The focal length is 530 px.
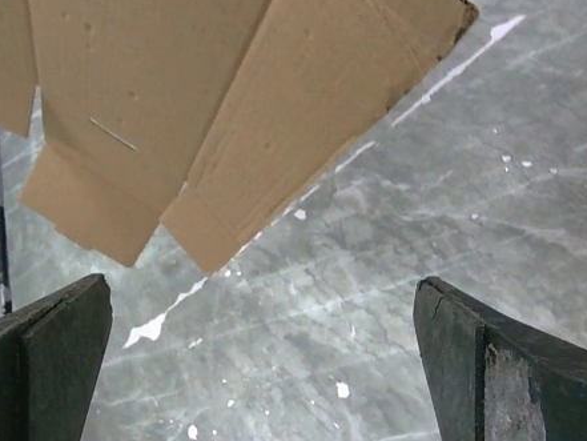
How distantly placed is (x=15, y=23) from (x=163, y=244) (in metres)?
0.197

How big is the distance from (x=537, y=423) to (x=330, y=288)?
21.4 centimetres

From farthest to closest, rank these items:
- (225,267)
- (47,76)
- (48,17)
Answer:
1. (225,267)
2. (47,76)
3. (48,17)

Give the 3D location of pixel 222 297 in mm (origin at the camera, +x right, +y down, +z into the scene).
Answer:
(-44, 48, 327)

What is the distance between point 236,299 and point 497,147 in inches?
6.80

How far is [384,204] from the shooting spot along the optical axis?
0.299 metres

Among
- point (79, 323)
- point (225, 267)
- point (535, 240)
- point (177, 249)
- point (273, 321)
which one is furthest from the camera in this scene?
point (177, 249)

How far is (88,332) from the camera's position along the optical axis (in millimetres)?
132

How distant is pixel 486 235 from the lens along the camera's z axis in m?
0.260

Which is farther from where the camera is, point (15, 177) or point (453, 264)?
point (15, 177)

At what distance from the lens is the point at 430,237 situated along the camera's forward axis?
27.5 centimetres

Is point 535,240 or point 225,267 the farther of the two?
point 225,267

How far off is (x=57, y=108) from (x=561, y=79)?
0.256 meters

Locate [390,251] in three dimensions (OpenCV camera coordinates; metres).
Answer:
(0.052, 0.017, 0.283)

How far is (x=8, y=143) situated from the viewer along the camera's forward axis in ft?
1.967

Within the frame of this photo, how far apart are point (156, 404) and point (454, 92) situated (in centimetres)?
25.8

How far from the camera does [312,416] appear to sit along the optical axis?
0.860 ft

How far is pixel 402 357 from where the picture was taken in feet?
0.829

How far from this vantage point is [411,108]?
32.1 centimetres

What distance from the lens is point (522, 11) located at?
31.2 cm

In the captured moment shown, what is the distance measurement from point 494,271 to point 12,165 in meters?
0.523

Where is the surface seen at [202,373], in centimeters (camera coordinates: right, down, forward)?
(-5.4, 9.1, 30.8)

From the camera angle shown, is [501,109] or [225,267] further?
[225,267]
